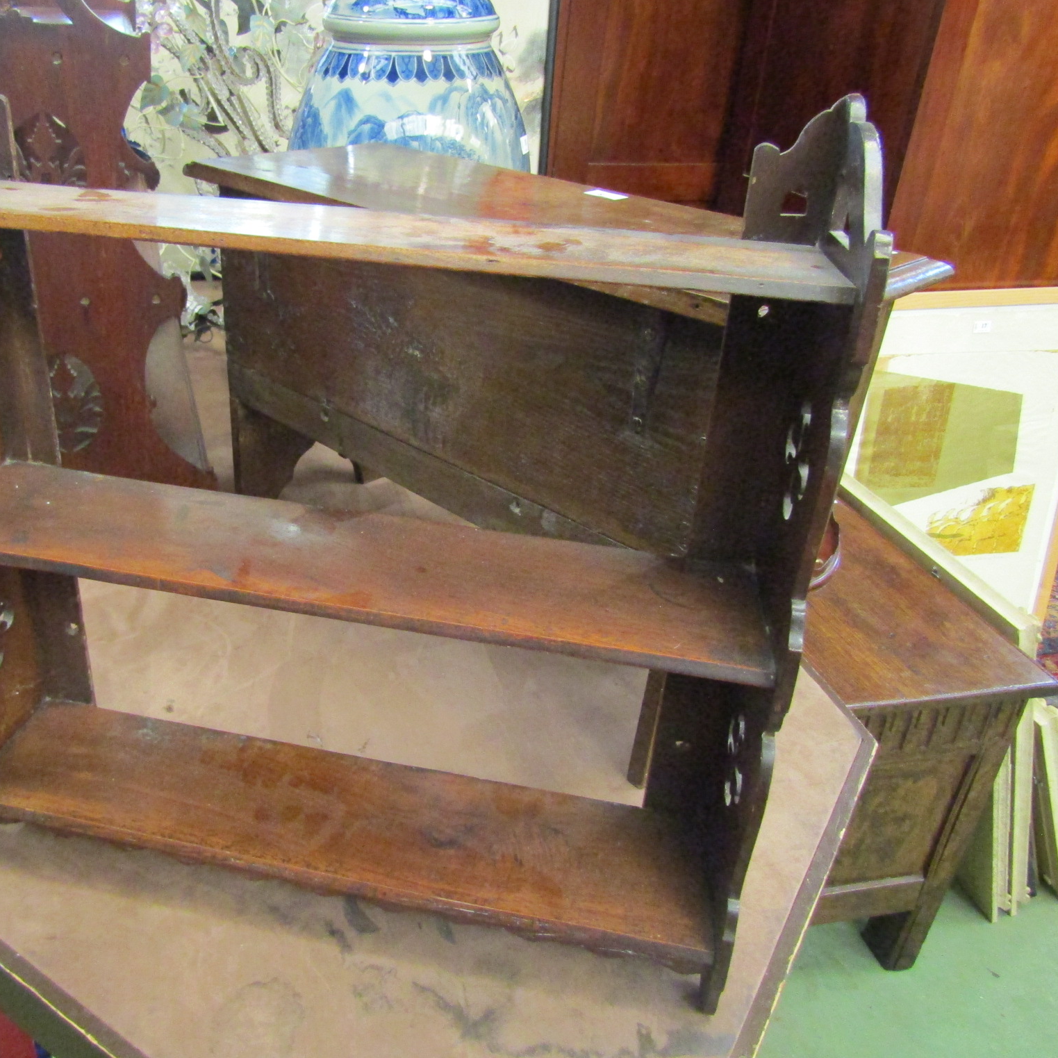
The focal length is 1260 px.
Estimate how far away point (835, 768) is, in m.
0.94
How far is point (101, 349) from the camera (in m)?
1.16
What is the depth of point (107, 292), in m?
1.14
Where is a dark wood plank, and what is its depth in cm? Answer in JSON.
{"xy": [366, 235], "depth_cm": 66.5}
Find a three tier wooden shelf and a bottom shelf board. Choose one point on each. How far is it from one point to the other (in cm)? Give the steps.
Three tier wooden shelf: at (353, 566), depth: about 77.9 cm
Bottom shelf board: at (362, 829), depth: about 84.4 cm
Offset across the image: about 17.8 cm
Depth offset = 84.4 - 77.9 = 6.5 cm
Distance = sqrt(offset across the image^2 + depth offset^2) = sqrt(17.8^2 + 6.5^2) = 18.9 cm
